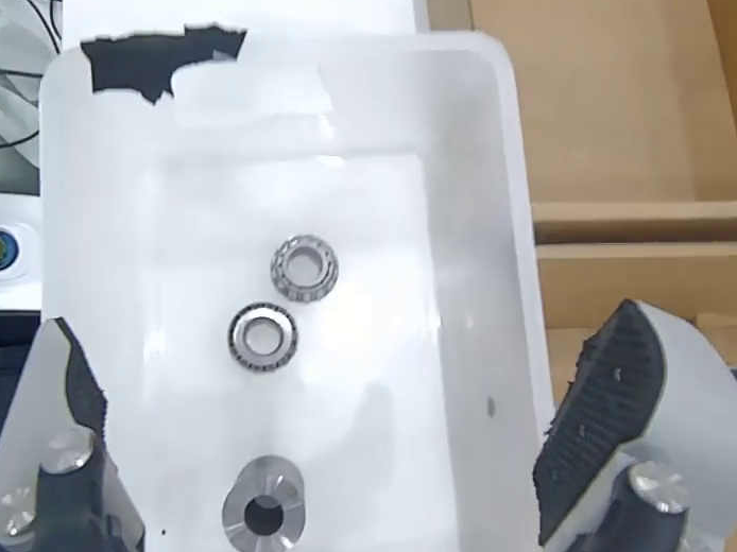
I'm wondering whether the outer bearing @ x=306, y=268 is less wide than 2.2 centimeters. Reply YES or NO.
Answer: NO
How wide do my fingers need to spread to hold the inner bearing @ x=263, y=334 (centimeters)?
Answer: Maybe 3.6 centimeters.
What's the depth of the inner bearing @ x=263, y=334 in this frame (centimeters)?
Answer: 28.9 centimeters from the camera.
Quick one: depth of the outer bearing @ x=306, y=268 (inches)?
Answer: Depth: 11.5 inches.
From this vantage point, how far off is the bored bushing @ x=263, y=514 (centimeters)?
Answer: Maybe 23.0 centimeters.
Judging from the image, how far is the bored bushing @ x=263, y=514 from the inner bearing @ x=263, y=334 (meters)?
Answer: They're about 0.098 meters apart.
